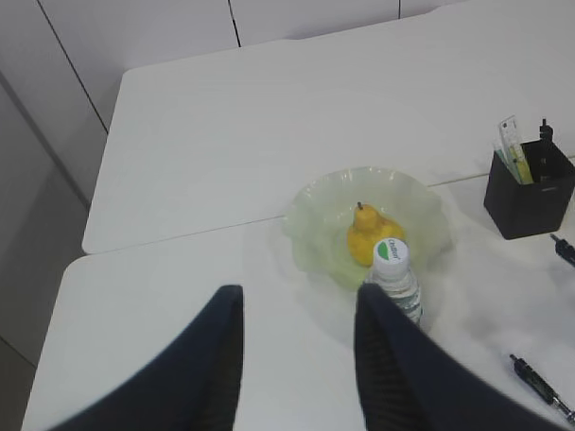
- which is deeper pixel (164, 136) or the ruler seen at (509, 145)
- Probably pixel (164, 136).
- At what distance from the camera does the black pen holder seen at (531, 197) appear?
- Looks like 56.8 cm.
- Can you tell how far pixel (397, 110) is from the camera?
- The camera is 86.6 cm from pixel (397, 110).
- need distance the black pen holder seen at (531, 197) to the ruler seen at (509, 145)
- Around 7.6 cm.
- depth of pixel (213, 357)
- Approximately 8.4 cm.
